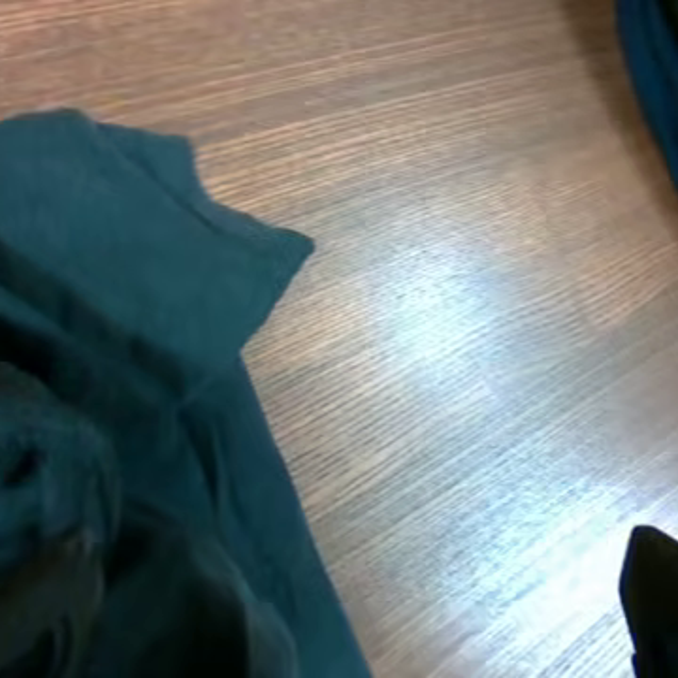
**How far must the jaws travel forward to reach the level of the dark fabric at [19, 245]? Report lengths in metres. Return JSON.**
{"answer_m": 0.123}

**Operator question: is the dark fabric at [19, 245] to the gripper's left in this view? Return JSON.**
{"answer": true}

